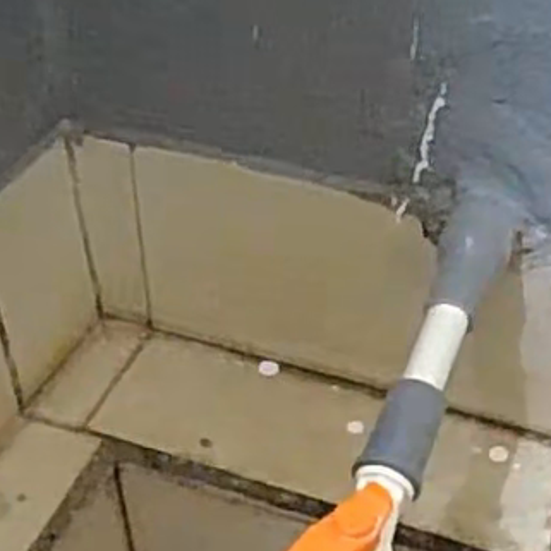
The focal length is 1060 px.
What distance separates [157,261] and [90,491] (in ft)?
0.528

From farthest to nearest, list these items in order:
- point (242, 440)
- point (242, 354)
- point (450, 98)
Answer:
point (242, 354), point (242, 440), point (450, 98)

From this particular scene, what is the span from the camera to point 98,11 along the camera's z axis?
24.57 inches

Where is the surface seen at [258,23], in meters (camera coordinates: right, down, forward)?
(-0.009, -0.140, 0.601)

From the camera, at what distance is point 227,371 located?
72.7 cm

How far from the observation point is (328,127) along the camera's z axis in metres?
0.619

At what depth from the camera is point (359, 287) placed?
0.669 m

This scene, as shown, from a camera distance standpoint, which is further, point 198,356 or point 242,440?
point 198,356

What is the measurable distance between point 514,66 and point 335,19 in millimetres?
101

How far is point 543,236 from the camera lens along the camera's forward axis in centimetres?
59.1

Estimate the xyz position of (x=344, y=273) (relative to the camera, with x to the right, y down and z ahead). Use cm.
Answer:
(4.3, -0.1, 66.9)

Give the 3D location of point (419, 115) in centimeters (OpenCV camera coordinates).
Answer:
(8.0, -8.8, 58.7)

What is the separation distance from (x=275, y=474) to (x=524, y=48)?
0.950ft

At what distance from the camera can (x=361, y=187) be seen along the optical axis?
0.630 meters

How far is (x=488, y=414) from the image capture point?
67.9 centimetres

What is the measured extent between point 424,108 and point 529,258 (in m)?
0.104

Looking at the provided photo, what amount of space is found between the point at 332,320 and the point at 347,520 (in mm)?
266

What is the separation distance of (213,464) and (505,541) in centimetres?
18.4

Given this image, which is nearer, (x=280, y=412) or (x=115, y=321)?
(x=280, y=412)

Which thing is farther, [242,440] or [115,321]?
[115,321]

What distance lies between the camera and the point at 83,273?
29.47 inches

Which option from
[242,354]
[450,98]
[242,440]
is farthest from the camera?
[242,354]

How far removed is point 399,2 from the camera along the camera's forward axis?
0.560 metres
